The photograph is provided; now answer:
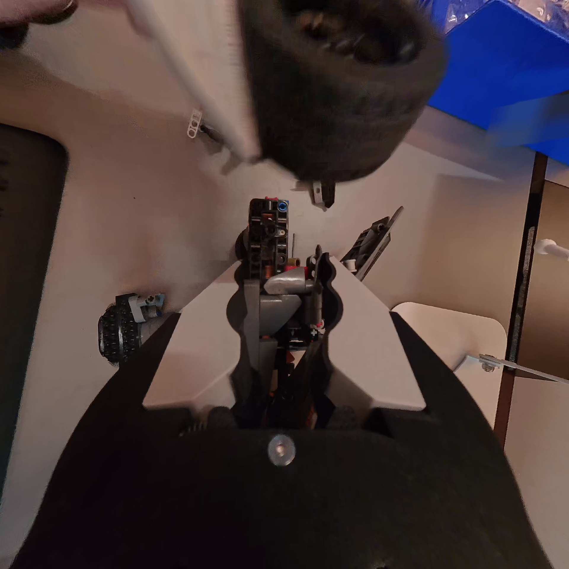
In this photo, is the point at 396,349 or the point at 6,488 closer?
the point at 396,349

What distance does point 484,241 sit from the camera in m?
0.29

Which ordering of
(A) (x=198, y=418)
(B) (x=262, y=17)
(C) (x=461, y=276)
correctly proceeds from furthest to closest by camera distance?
(C) (x=461, y=276) → (A) (x=198, y=418) → (B) (x=262, y=17)

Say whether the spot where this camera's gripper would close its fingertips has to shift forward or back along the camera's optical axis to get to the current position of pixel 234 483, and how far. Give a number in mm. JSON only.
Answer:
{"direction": "back", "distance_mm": 108}

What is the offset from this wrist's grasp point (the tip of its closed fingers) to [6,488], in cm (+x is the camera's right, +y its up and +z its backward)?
(-23.3, -18.6, -4.8)

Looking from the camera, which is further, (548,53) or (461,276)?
(461,276)

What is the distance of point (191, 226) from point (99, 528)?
0.720ft

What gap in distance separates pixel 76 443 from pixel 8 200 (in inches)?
9.16

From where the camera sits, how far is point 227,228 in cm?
23.5

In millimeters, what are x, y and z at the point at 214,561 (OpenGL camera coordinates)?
(-11, -43, -37)

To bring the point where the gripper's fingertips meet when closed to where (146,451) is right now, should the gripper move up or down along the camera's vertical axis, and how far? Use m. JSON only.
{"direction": "down", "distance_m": 0.051}

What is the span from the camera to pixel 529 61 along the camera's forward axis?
201mm

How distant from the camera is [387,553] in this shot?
3.8cm

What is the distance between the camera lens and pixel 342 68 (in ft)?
0.12

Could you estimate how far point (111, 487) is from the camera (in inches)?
1.73

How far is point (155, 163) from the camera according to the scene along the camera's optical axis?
0.22 meters

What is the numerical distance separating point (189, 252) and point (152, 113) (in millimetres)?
132

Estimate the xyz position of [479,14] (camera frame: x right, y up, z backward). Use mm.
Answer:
(145, 200, -177)

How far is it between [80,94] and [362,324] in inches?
11.82

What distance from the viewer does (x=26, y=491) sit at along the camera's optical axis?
203mm

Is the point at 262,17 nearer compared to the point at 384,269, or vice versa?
the point at 262,17

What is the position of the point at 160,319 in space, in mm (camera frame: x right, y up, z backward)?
(-114, -32, -220)

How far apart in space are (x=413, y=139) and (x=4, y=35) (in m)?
0.38

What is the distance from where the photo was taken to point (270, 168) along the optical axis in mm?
242

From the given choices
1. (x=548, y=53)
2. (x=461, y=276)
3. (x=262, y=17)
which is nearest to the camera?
(x=262, y=17)

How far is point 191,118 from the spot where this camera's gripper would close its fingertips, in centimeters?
17.1

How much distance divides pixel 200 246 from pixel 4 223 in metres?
0.14
